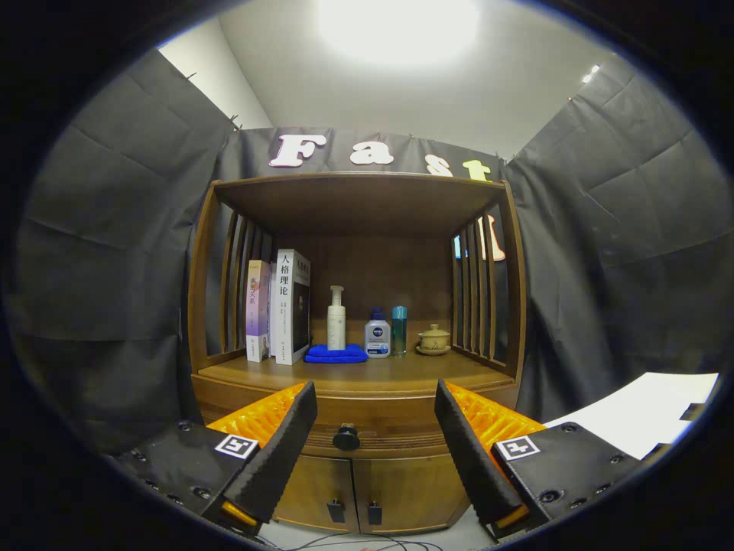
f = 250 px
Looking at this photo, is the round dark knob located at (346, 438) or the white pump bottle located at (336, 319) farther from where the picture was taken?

The white pump bottle.

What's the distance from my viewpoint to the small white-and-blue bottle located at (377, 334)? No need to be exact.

About 562 millimetres.

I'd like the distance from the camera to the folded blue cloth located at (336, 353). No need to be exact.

About 506 millimetres.

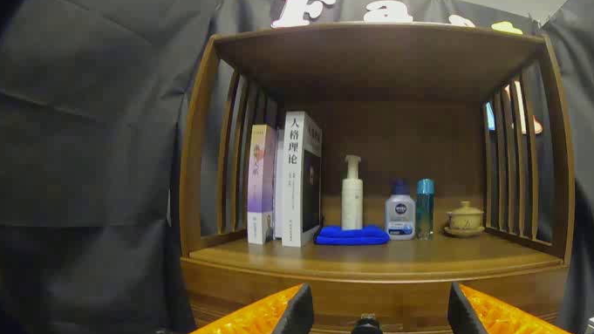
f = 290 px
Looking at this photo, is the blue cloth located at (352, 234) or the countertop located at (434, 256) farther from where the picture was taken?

The blue cloth.

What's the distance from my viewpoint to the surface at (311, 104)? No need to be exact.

About 726 millimetres.

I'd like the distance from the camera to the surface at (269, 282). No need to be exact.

About 332 millimetres.

